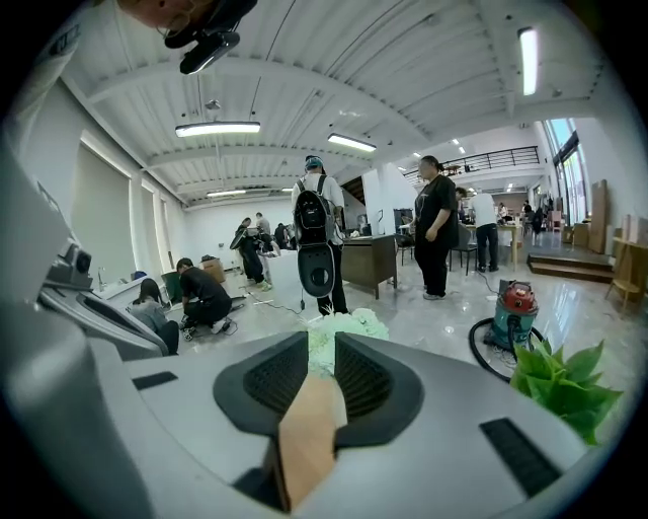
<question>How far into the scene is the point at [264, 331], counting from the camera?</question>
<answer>Measured from the camera, the point at [264, 331] is 1.52 meters away.</answer>
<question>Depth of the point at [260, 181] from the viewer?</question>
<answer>The point at [260, 181] has a depth from the camera of 4.33 meters.</answer>
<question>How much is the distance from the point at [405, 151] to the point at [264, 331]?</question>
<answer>The distance of the point at [405, 151] from the point at [264, 331] is about 4.85 meters.</answer>
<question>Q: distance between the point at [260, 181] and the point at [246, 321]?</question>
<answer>The estimated distance from the point at [246, 321] to the point at [260, 181] is 4.22 meters.</answer>
